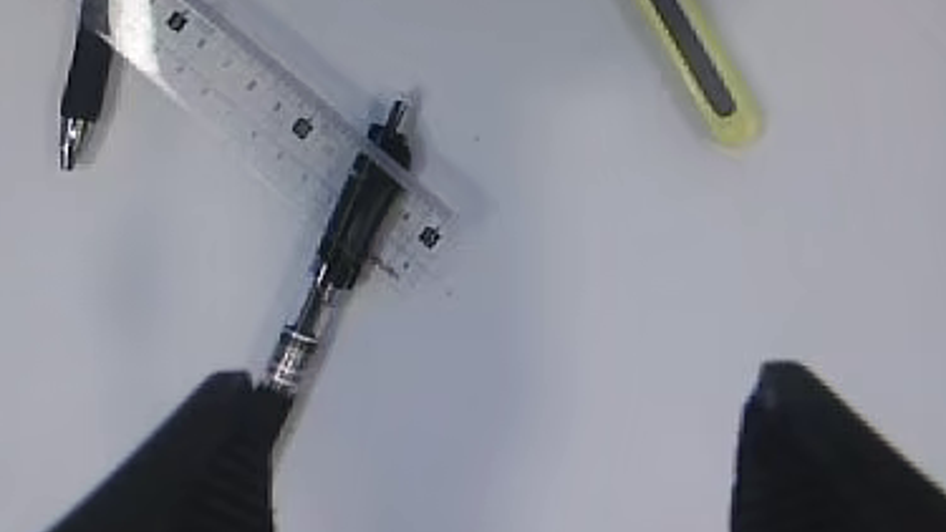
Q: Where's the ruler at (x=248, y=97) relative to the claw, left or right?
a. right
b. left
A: b
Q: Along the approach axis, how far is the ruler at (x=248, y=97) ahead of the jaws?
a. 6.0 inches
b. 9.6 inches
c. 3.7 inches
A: b
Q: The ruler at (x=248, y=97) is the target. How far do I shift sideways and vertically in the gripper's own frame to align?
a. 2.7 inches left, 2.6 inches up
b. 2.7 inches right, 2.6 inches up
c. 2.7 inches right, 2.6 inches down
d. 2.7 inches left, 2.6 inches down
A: d
